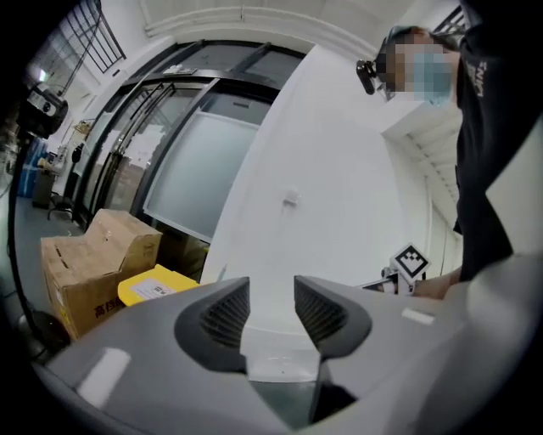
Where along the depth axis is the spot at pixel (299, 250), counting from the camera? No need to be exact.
0.81 meters.
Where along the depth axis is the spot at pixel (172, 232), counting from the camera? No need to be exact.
1.06 meters.
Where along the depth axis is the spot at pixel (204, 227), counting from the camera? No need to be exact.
1.00 meters.
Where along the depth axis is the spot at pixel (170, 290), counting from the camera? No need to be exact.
0.40 meters.
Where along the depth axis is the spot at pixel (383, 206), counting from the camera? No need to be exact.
1.02 meters.
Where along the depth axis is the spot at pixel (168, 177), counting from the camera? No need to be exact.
0.95 meters.
